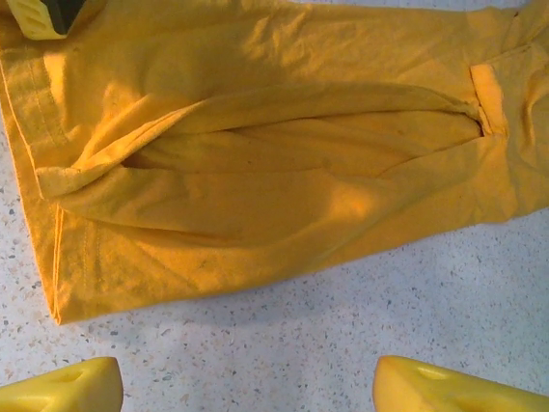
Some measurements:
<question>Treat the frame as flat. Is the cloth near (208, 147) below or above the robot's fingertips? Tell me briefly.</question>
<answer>The cloth near (208, 147) appears above the robot's fingertips in the frame.</answer>
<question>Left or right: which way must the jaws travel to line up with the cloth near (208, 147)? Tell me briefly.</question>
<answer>For alignment with the cloth near (208, 147), the direction of travel is left.</answer>
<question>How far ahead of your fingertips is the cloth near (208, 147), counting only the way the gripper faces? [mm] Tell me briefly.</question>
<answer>The along-axis distance from the fingertips to the cloth near (208, 147) works out to 179 mm.</answer>
